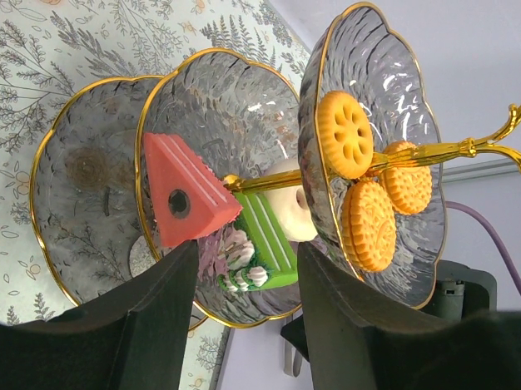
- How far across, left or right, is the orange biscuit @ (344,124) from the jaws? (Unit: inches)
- About 1.8in to the right.
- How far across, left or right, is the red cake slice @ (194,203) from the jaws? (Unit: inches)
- About 1.3in to the left.
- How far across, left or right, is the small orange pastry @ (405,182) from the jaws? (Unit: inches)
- About 3.7in to the right.
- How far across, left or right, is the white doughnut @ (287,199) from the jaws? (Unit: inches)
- About 1.1in to the right.
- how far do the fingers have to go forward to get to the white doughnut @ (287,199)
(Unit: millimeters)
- Still 101mm.
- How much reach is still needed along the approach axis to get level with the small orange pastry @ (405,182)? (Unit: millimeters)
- Estimated 67mm.
